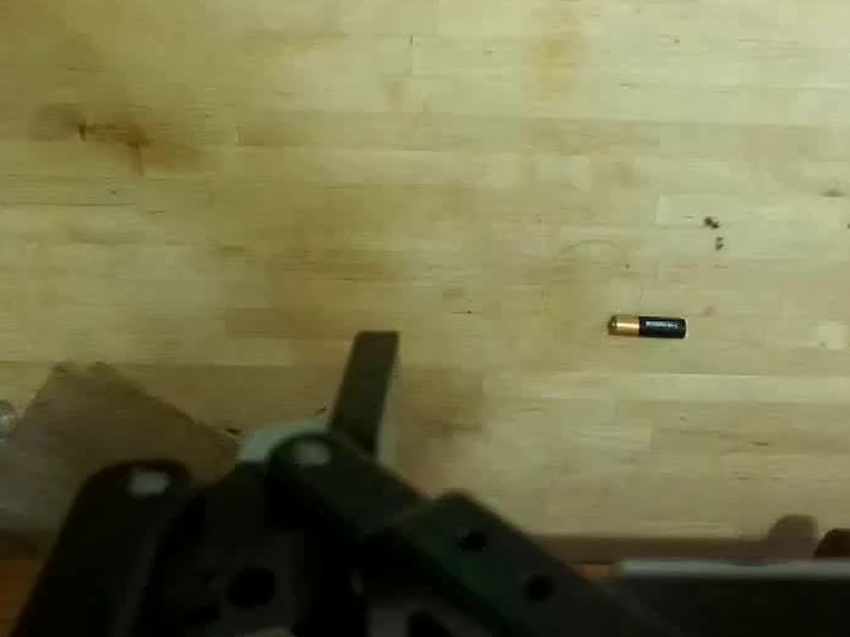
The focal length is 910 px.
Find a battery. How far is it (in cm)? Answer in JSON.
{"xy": [649, 325], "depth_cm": 62.0}
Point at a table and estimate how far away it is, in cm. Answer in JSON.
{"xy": [476, 135], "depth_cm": 55.2}
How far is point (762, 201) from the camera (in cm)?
57.9
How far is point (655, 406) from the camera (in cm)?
66.0
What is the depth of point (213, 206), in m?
0.572
